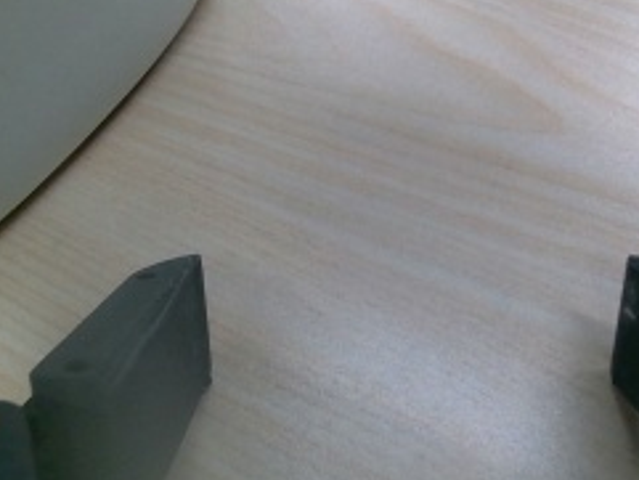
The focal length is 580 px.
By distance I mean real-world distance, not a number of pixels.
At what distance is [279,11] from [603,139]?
0.315ft

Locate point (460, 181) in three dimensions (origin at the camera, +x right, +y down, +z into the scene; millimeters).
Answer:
(34, -14, 136)

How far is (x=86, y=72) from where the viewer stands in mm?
152

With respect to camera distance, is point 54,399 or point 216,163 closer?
point 54,399

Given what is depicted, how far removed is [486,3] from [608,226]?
78 mm

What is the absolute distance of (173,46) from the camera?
170 mm

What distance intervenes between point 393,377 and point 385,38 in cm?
9.4

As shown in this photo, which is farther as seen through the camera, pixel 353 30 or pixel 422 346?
pixel 353 30

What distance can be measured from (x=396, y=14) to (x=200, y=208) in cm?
7.9

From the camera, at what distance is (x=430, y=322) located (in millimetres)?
120

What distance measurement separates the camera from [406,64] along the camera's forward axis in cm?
15.4

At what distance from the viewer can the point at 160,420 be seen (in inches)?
3.03

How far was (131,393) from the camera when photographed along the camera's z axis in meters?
0.07

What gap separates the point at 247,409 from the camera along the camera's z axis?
4.48 inches

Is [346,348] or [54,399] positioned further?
[346,348]

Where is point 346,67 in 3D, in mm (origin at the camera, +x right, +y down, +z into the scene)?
(7, -46, 154)

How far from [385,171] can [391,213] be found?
0.01 meters

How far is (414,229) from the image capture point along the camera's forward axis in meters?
0.13

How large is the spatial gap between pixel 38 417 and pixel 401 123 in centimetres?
10.8

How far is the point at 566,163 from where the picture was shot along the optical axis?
5.38 inches

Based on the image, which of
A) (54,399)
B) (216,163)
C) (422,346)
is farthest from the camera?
(216,163)

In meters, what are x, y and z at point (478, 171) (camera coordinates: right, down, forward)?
(0.038, -0.017, 0.137)

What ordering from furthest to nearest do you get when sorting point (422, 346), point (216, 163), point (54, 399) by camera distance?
point (216, 163), point (422, 346), point (54, 399)
